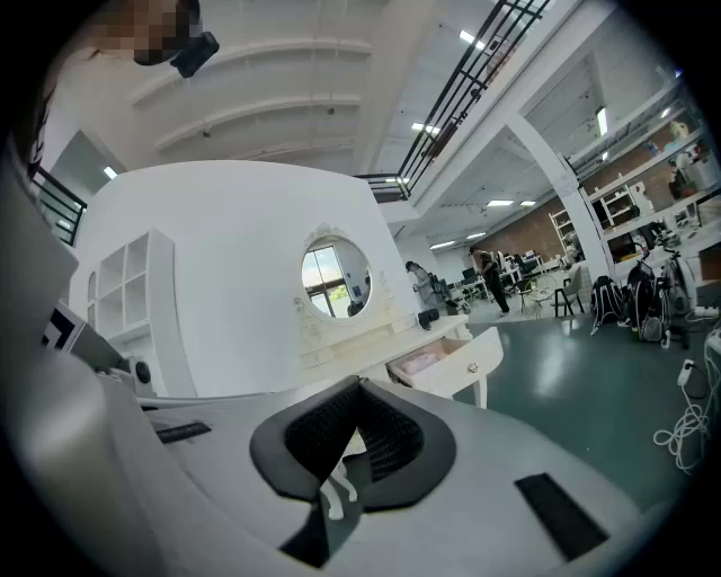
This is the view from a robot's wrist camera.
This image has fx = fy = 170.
Query: Tell me the depth offset from point (240,222) to point (370,207). Round it.
Result: Approximately 0.3 m.
Query: From this vantage point, how far off is point (338,357)? Round it.
Result: Approximately 0.9 m.
Query: How far is point (292,161) from where the picture was taken? Round it.
Result: Approximately 3.8 m.
Query: Say the depth of point (358,134). Round it.
Result: Approximately 3.4 m.
Query: So how far is point (308,134) from point (358,134)? Round it.
Result: Approximately 1.3 m.
Query: which of point (506,387) and point (308,134) does the camera see from farther away
Result: Point (308,134).
